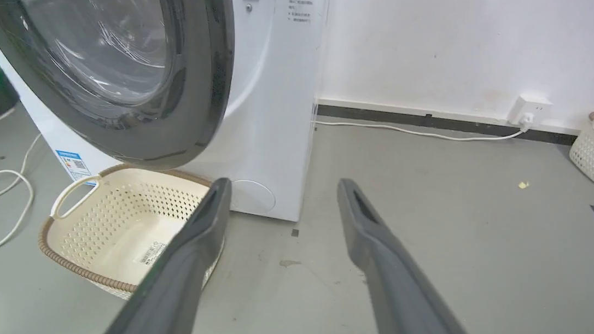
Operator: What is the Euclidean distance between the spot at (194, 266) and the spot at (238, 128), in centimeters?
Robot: 41.6 cm
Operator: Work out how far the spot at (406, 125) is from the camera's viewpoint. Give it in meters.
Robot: 1.008 m
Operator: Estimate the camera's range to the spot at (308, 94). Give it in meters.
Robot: 0.408 m
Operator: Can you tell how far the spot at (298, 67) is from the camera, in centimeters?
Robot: 38.3 cm
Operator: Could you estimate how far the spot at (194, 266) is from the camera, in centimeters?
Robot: 7.0 cm
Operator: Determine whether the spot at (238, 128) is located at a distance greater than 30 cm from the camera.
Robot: yes
